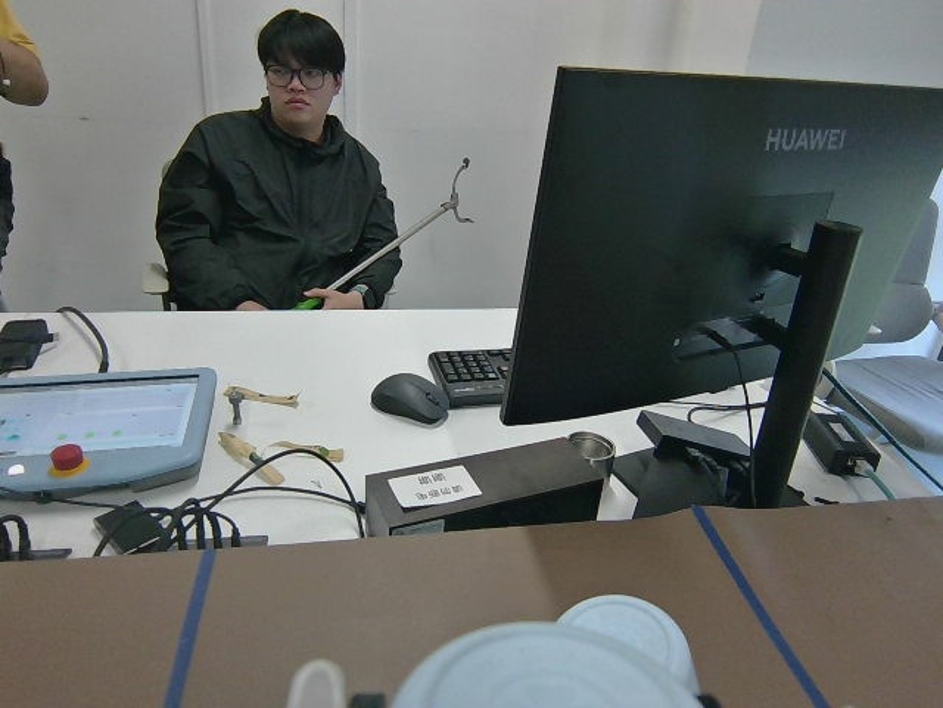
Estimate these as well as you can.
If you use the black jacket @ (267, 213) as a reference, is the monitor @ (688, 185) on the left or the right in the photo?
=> right
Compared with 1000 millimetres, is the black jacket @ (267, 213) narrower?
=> yes
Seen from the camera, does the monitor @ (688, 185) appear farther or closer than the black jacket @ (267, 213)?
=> closer
